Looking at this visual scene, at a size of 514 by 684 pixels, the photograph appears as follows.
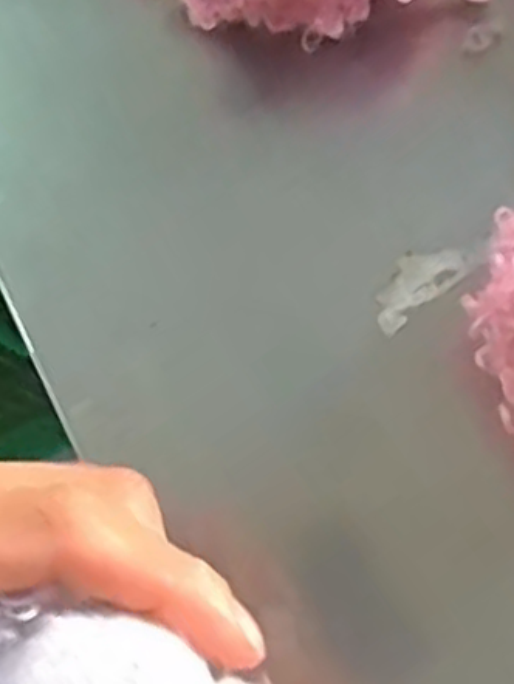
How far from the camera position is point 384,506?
0.975 feet

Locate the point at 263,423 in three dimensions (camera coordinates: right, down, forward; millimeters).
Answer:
(2, 26, 304)

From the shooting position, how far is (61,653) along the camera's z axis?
0.591 feet

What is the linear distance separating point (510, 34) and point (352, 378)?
4.94 inches

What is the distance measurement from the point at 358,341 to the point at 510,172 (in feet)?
0.244

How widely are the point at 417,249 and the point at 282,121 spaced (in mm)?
68

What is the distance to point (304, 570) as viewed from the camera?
0.295 meters

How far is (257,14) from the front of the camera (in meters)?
0.295

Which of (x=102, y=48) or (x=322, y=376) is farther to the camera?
(x=102, y=48)

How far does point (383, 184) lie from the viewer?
317mm

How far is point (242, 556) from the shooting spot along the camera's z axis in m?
0.297

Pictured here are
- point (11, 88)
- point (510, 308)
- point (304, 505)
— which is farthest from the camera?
point (11, 88)

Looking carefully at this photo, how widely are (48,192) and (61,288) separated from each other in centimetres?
3.4

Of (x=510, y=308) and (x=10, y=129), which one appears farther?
(x=10, y=129)

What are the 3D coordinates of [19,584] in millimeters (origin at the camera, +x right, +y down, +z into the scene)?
(-46, 47, 187)

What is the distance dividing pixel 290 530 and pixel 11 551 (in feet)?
0.420

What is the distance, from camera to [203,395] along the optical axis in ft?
0.999

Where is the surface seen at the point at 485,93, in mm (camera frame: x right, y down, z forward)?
(75, -82, 318)

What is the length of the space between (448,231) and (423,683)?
0.454 ft

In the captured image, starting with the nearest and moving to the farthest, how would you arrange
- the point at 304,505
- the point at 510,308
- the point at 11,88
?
the point at 510,308, the point at 304,505, the point at 11,88

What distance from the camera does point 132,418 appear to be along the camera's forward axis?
302 mm

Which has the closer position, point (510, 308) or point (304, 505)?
point (510, 308)

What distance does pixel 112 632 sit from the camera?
0.604 feet
